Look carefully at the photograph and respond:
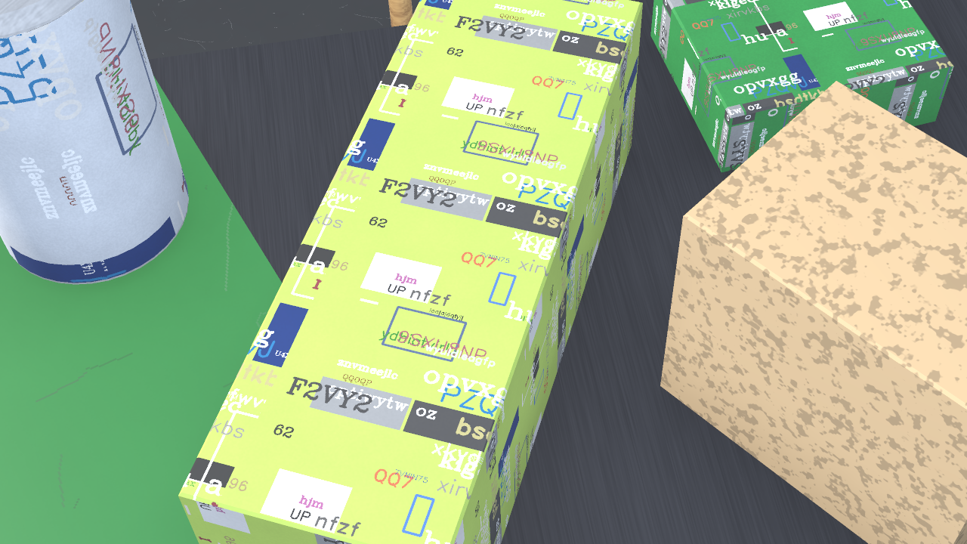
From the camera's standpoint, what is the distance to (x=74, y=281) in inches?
18.59

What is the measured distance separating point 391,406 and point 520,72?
127mm

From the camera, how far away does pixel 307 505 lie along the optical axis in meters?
0.346

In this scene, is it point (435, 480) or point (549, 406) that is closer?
point (435, 480)

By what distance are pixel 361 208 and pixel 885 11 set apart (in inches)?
8.75

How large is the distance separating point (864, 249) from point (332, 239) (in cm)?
14.7

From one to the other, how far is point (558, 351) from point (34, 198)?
6.80 inches

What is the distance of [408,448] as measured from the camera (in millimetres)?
355

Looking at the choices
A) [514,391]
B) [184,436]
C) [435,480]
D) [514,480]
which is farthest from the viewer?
[184,436]

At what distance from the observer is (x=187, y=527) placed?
1.384 feet

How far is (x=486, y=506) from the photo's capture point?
14.75 inches

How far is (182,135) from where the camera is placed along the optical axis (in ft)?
1.704

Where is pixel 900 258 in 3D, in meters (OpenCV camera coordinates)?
(0.110, -0.004, 0.366)

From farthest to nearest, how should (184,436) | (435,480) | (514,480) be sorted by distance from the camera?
(184,436), (514,480), (435,480)

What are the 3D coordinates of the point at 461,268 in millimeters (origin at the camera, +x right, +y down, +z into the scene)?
(-6, -1, 389)

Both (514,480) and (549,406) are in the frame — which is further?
(549,406)

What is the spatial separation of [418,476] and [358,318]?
5.2 centimetres

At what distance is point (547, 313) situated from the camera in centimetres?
40.3

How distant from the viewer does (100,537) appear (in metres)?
0.421

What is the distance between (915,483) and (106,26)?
263 mm

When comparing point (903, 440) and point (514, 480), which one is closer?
point (903, 440)

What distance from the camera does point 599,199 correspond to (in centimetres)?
45.7

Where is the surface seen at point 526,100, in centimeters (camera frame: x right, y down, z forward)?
(1.3, -5.3, 42.7)
